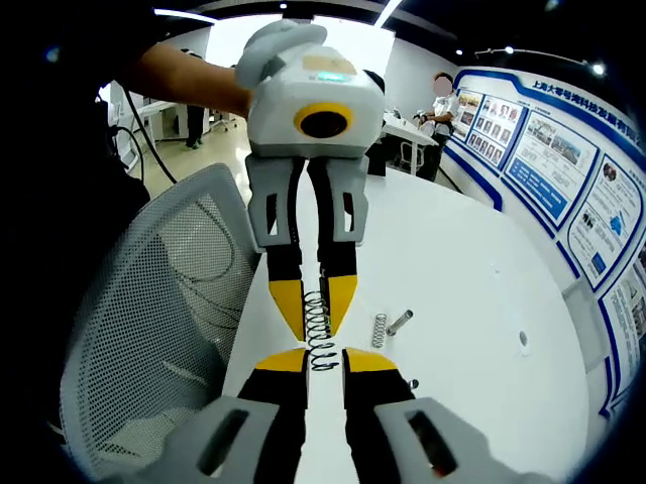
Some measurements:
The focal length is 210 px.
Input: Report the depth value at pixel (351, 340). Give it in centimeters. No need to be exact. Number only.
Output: 27
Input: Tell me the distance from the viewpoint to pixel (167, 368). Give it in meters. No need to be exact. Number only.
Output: 0.17
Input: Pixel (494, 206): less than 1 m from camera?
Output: No.
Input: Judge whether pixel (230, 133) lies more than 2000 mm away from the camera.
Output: Yes.
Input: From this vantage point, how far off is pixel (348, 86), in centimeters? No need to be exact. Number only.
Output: 7
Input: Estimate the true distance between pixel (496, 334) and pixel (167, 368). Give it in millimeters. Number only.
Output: 562
